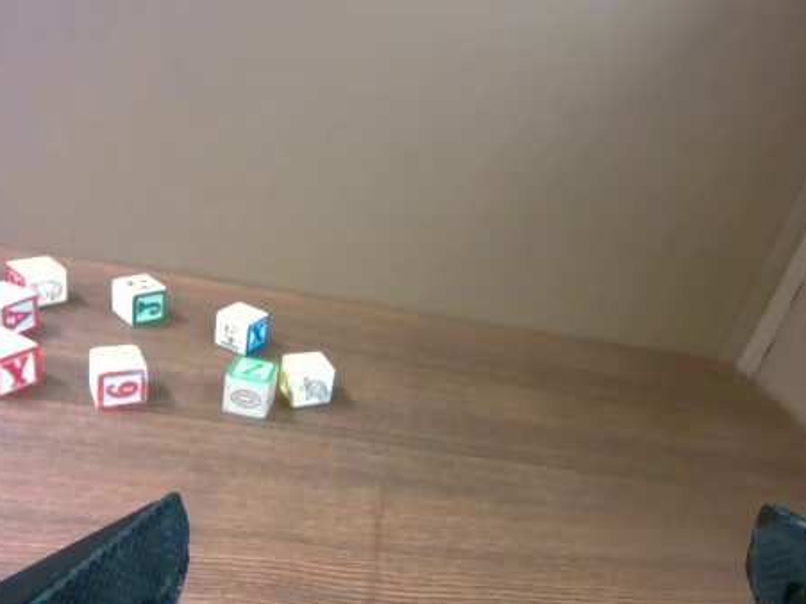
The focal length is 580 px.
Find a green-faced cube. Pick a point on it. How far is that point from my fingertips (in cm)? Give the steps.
Where the fingertips would meet: pixel (468, 532), depth ≈ 9.5 cm
Green-faced cube: pixel (251, 377), depth ≈ 40.2 cm
Forward = object depth − fingertip depth = 40.2 − 9.5 = 30.7 cm
Right of the fingertips ≈ -15.2 cm
Down from the fingertips ≈ 0.6 cm
Distance = √(forward² + right² + down²) = √(30.7² + (-15.2)² + 0.6²) = 34.3 cm
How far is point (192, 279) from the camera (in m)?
0.581
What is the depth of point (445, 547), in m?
0.345
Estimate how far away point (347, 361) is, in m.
0.511
